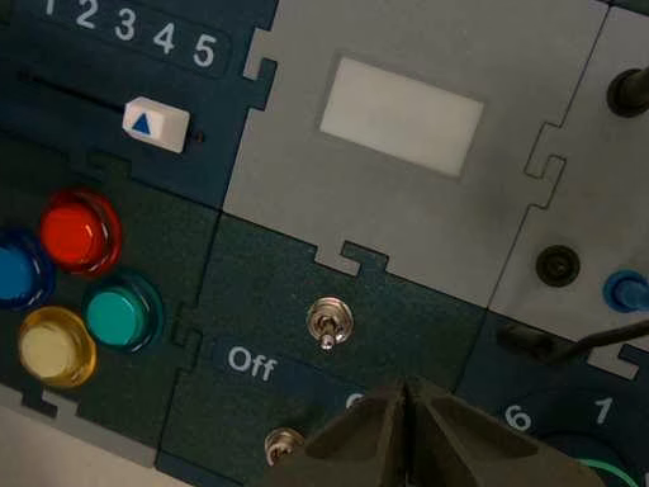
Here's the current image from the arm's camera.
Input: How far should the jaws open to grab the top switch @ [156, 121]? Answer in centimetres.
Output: roughly 1.4 centimetres
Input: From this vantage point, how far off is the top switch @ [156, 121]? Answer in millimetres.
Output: roughly 178 millimetres
